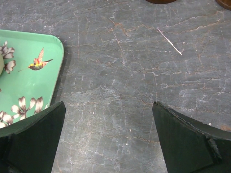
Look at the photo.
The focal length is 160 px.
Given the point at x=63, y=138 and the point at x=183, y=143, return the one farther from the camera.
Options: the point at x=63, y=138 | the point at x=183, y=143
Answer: the point at x=63, y=138
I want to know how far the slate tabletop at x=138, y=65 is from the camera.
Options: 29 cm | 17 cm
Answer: 29 cm
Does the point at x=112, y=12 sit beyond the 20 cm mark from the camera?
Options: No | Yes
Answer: Yes
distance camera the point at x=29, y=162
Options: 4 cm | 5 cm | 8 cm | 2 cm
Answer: 8 cm
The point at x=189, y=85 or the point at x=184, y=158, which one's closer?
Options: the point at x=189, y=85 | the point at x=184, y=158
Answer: the point at x=184, y=158
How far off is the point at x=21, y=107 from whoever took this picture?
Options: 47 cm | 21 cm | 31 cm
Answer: 31 cm
